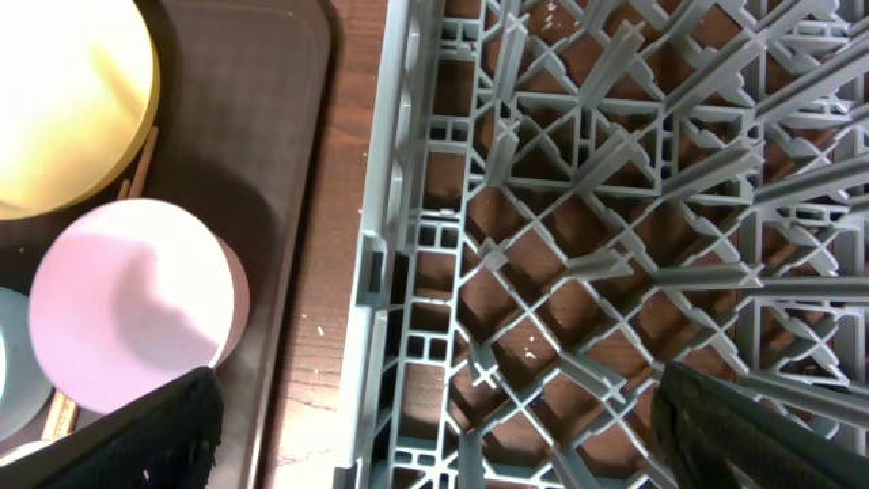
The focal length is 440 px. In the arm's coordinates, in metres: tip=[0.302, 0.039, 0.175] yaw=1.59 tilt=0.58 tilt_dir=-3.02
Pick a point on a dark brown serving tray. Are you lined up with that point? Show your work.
Dark brown serving tray: at (292, 136)
Where the gripper would land: (450, 344)
Offset right in the picture ≈ -0.107 m
Offset up in the picture ≈ 0.135 m
Picture right, in the arm's axes = (cos(yaw), sin(yaw)) = (cos(1.59), sin(1.59)) = (-0.019, 1.000)
Picture up, in the arm's axes = (-sin(yaw), cos(yaw)) = (-1.000, -0.019)
Move = offset right × picture right + offset up × picture up = -0.107 × (-0.019, 1.000) + 0.135 × (-1.000, -0.019) = (-0.133, -0.110) m
New position = tip + move = (0.302, 0.039) + (-0.133, -0.110) = (0.169, -0.071) m
Length of the move = √((-0.133)² + (-0.110)²) = 0.173 m
Lined up (within 0.02 m)? 0.173 ≥ 0.02, so no
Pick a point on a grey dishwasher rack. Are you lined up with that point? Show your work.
Grey dishwasher rack: at (570, 245)
Where the gripper would land: (450, 344)
Offset right in the picture ≈ 0.074 m
Offset up in the picture ≈ 0.061 m
Picture right, in the arm's axes = (cos(yaw), sin(yaw)) = (cos(1.59), sin(1.59)) = (-0.019, 1.000)
Picture up, in the arm's axes = (-sin(yaw), cos(yaw)) = (-1.000, -0.019)
Move = offset right × picture right + offset up × picture up = 0.074 × (-0.019, 1.000) + 0.061 × (-1.000, -0.019) = (-0.062, 0.073) m
New position = tip + move = (0.302, 0.039) + (-0.062, 0.073) = (0.240, 0.112) m
Length of the move = √((-0.062)² + 0.073²) = 0.096 m
Lined up (within 0.02 m)? 0.096 ≥ 0.02, so no
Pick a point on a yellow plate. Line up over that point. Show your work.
Yellow plate: at (68, 95)
Where the gripper would land: (450, 344)
Offset right in the picture ≈ -0.271 m
Offset up in the picture ≈ 0.167 m
Picture right, in the arm's axes = (cos(yaw), sin(yaw)) = (cos(1.59), sin(1.59)) = (-0.019, 1.000)
Picture up, in the arm's axes = (-sin(yaw), cos(yaw)) = (-1.000, -0.019)
Move = offset right × picture right + offset up × picture up = -0.271 × (-0.019, 1.000) + 0.167 × (-1.000, -0.019) = (-0.162, -0.274) m
New position = tip + move = (0.302, 0.039) + (-0.162, -0.274) = (0.140, -0.235) m
Length of the move = √((-0.162)² + (-0.274)²) = 0.318 m
Lined up to begin with (within 0.02 m)? 0.318 ≥ 0.02, so no
